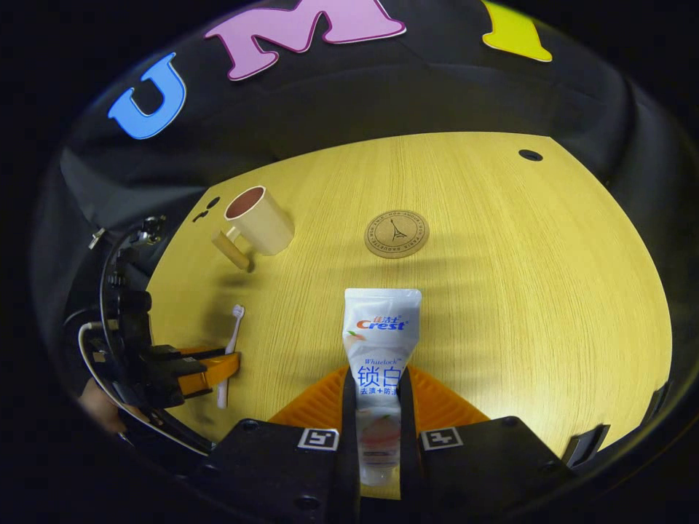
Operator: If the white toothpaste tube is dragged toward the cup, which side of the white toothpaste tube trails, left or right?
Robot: Right.
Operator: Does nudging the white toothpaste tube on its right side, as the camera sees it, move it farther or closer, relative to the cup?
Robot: Closer.
